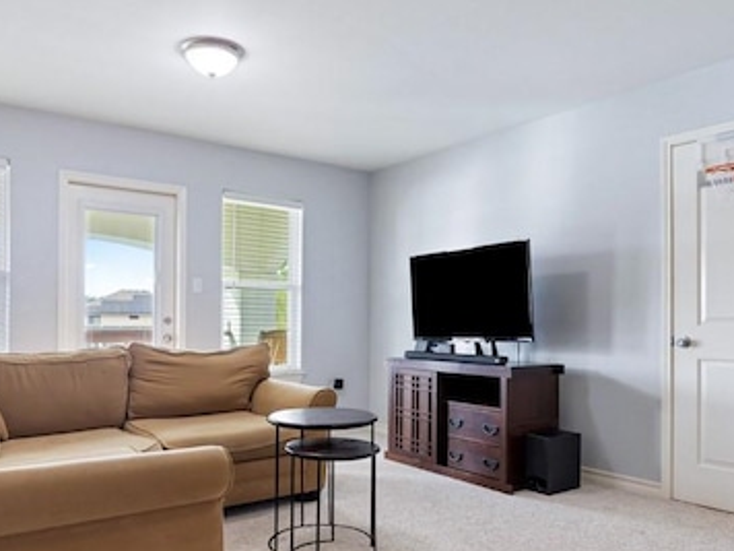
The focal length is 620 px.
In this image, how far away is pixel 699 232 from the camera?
3.56m

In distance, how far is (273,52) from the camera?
341 cm

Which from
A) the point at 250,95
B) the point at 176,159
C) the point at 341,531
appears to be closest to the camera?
the point at 341,531

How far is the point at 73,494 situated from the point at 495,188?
3824mm

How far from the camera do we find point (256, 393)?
12.6 feet

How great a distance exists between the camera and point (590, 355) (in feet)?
13.3

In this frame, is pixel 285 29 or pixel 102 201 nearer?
pixel 285 29

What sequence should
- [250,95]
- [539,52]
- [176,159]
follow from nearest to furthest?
1. [539,52]
2. [250,95]
3. [176,159]

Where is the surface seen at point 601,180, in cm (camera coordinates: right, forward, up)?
(150, 407, 60)

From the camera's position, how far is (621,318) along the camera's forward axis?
153 inches

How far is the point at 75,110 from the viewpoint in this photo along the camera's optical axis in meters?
4.26

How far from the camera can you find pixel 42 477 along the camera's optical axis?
5.07 ft

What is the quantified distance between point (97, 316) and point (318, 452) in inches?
104

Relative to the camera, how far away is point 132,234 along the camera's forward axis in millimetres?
4640

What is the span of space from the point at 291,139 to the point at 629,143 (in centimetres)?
246

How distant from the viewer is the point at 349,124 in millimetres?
4606

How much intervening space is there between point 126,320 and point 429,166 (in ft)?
9.06

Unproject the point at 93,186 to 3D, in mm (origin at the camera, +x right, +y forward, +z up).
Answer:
(-1982, 4478, 632)

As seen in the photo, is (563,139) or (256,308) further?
(256,308)

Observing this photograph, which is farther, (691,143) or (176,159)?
(176,159)

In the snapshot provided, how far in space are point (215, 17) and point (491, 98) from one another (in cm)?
185

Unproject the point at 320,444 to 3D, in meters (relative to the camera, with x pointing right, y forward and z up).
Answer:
(-0.21, 2.67, -0.75)

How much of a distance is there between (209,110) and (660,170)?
2914 millimetres
